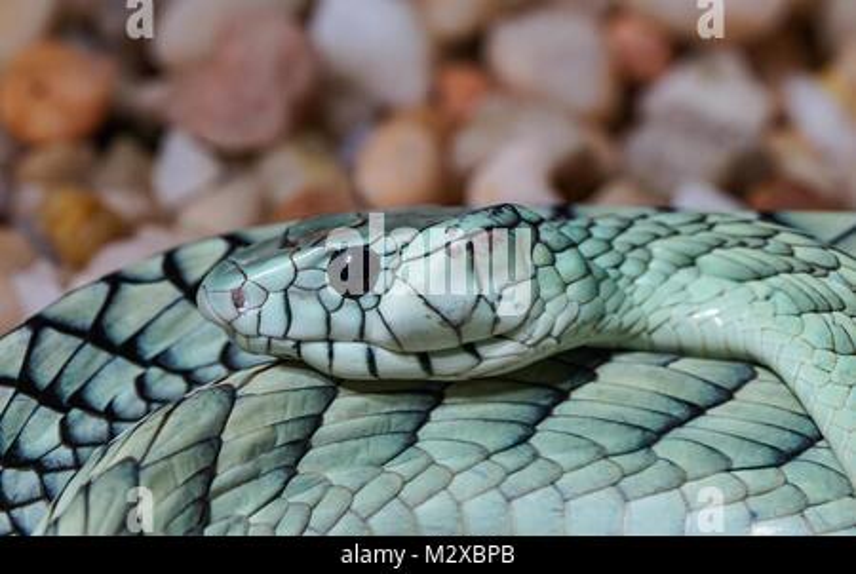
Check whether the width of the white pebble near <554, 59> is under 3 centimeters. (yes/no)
yes
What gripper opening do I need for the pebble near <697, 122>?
2.5 centimeters
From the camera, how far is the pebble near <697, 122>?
39.0 centimeters
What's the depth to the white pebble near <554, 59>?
40.1 centimeters
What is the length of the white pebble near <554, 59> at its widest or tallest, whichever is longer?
2.3 centimeters
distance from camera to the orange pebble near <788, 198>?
36.2 centimeters
